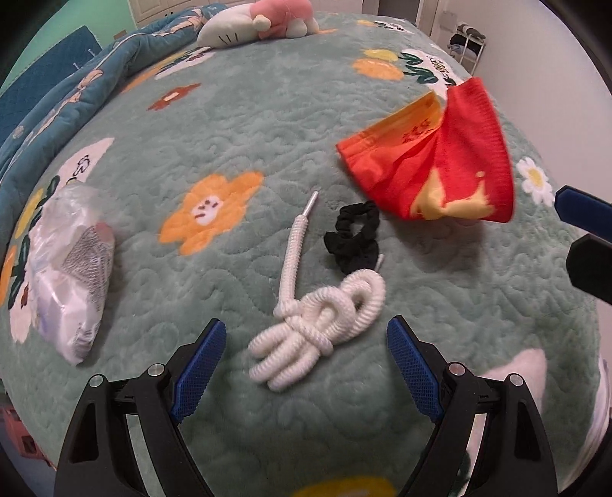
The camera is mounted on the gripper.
Estimate depth: the black scrunchie. It may not be in the frame, in which case answer 'null'.

Somewhere near 0.131 metres.

please estimate depth for pixel (296, 220)

The camera is 0.141 metres from pixel (296, 220).

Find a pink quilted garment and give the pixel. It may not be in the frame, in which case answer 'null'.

null

Looking at this photo, what's the depth of the green flowered bedspread at (237, 126)? It may not be in the frame, in which case answer 'null'.

Approximately 0.193 metres.

